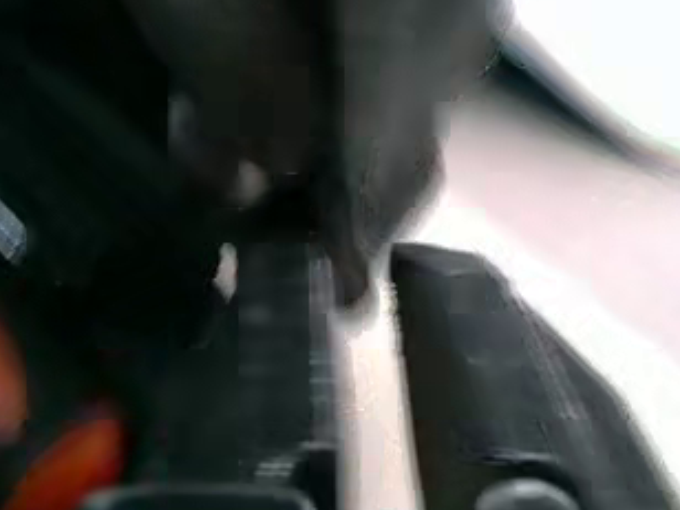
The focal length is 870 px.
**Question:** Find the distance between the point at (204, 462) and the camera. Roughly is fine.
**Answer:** around 7 cm

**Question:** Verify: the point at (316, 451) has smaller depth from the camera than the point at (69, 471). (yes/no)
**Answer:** yes

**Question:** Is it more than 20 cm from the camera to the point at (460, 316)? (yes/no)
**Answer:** no

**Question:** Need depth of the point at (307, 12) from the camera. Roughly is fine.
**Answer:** around 10 cm

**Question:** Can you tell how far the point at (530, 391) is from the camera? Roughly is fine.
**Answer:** around 8 cm

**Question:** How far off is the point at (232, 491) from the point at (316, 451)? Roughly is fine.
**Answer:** around 1 cm

